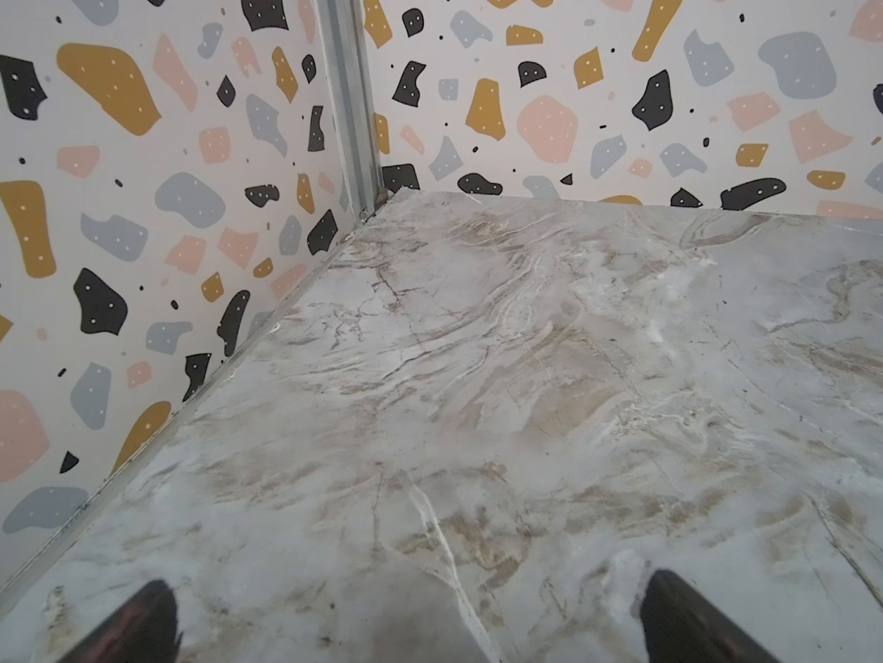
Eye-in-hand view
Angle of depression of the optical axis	37°
